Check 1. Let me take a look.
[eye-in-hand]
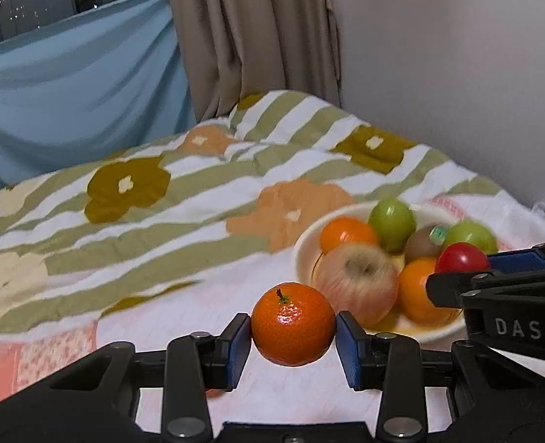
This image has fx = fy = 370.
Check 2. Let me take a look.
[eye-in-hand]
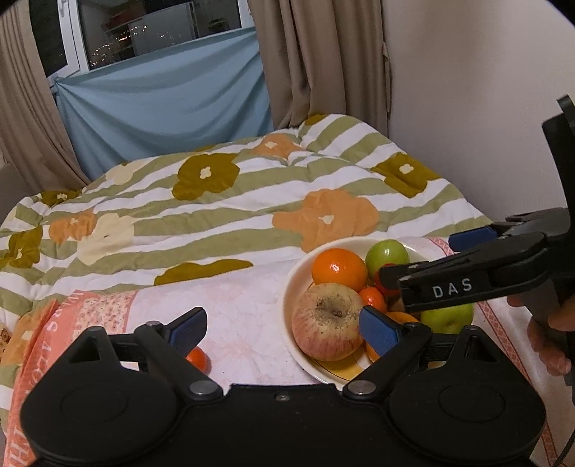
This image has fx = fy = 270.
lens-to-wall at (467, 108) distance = 71.1 cm
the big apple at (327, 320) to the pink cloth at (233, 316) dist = 13.2 cm
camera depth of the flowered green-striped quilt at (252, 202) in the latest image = 77.8 cm
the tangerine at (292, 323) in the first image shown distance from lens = 13.3 cm
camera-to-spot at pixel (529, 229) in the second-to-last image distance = 36.7 cm
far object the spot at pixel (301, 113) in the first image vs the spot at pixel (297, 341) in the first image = The spot at pixel (301, 113) in the first image
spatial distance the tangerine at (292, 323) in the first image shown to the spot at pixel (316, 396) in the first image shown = 16.9 cm
